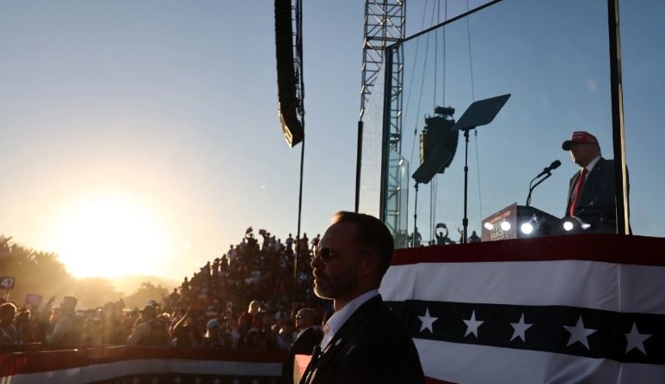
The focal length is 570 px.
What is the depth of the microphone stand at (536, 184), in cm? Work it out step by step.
Edges: (551, 167), (525, 204)
Actual span across the view ≈ 35.8 cm
Span in pixels = √((551 − 525)² + (204 − 167)²) = 45 px
Depth = focal length × actual span / span in pixels = 570 × 35.8 / 45 = 453.5 cm
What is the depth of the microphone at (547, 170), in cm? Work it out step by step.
Edges: (539, 181), (560, 160)
Actual span across the view ≈ 22.5 cm
Span in pixels = √((560 − 539)² + (181 − 160)²) = 30 px
Depth = focal length × actual span / span in pixels = 570 × 22.5 / 30 = 427.5 cm
